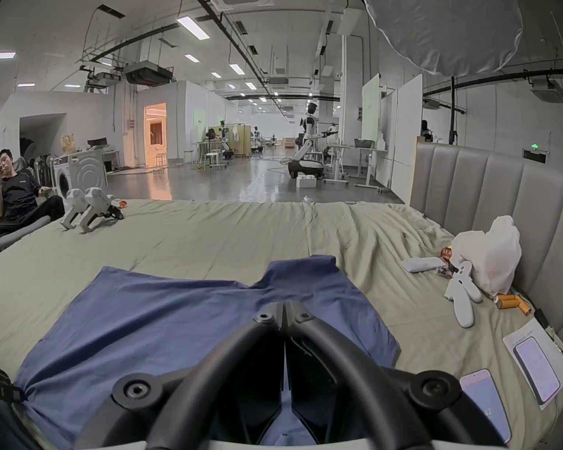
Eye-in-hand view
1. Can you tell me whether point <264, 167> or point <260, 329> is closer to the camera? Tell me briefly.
Point <260, 329> is nearer.
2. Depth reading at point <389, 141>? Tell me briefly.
Maybe 3.11 meters.
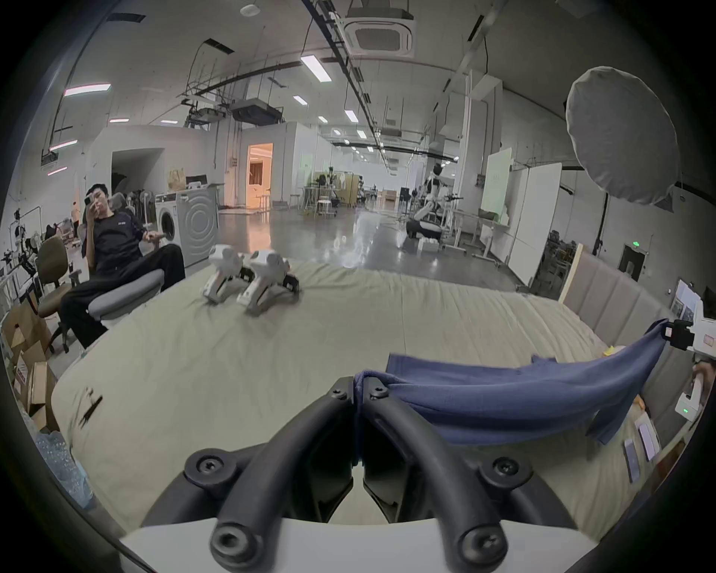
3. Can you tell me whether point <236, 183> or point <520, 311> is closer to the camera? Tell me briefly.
Point <520, 311> is nearer.
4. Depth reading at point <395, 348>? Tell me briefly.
Maybe 0.53 meters.
